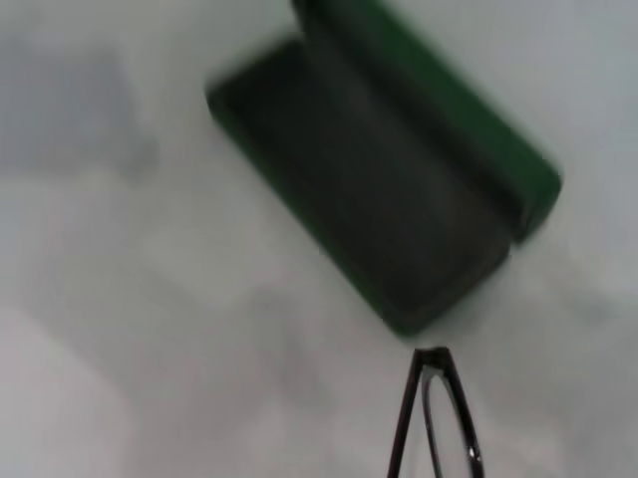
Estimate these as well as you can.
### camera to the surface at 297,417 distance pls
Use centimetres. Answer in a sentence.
In camera coordinates, the surface at 297,417 has a depth of 24.6 cm.

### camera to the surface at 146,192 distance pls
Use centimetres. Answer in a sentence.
In camera coordinates, the surface at 146,192 has a depth of 28.8 cm.

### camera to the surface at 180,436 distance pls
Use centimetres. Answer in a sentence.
In camera coordinates, the surface at 180,436 has a depth of 24.3 cm.

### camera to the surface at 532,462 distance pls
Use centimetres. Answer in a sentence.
In camera coordinates, the surface at 532,462 has a depth of 23.9 cm.

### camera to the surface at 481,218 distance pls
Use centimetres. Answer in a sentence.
In camera coordinates, the surface at 481,218 has a depth of 27.7 cm.

